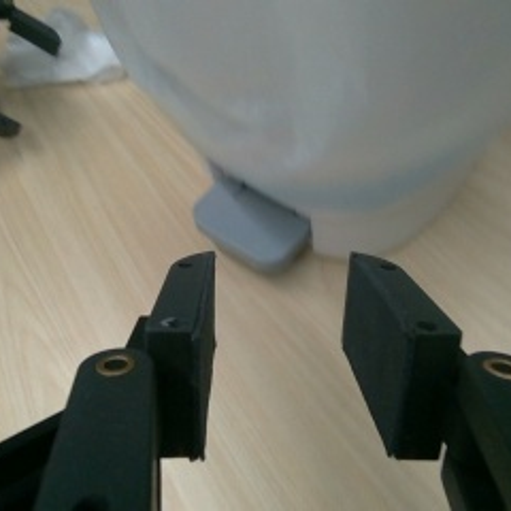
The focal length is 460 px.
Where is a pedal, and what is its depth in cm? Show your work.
Position in the image: (254, 226)
Opposite edges: (200, 198), (298, 253)
Apparent span = √((298 - 200)² + (253 - 198)²) = 112 px
True span ≈ 6.9 cm
Distance from the camera = focal length · true span / apparent span = 460 · 6.9 / 112 = 28.3 cm
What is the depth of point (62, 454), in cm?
5.3
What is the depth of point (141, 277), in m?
0.294
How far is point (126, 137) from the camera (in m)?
0.358
